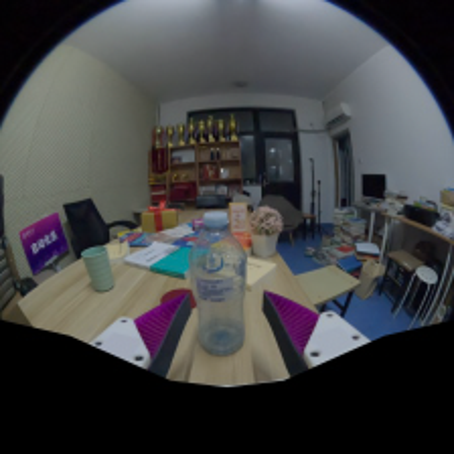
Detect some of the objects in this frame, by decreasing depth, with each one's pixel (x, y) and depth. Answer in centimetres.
1. black office chair: [215, 201]; 250.7 cm
2. black office chair: [88, 225]; 133.6 cm
3. yellow gift box: [157, 219]; 91.8 cm
4. flower pot: [264, 246]; 59.0 cm
5. teal book: [175, 264]; 52.3 cm
6. green ribbed cup: [96, 260]; 33.9 cm
7. clear plastic bottle: [217, 262]; 18.9 cm

